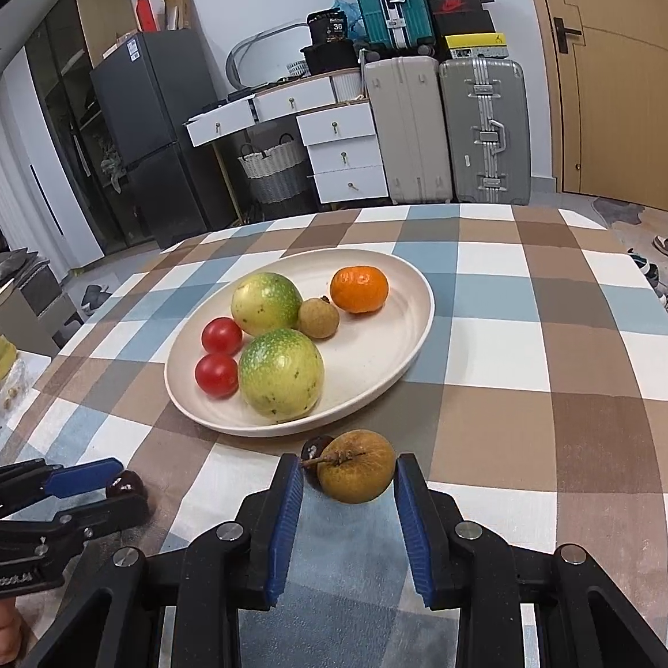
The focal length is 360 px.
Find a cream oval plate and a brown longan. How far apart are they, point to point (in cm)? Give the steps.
Cream oval plate: at (405, 302), depth ≈ 25.6 cm
Brown longan: at (358, 466), depth ≈ 11.1 cm
Gap across the image ≈ 9.4 cm
Depth gap = 25.6 - 11.1 = 14.5 cm
Straight-line distance = √(gap across the image² + depth gap²) = √(9.4² + 14.5²) = 17.3 cm
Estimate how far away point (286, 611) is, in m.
0.132
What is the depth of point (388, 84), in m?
1.059
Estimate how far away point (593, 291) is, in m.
0.235
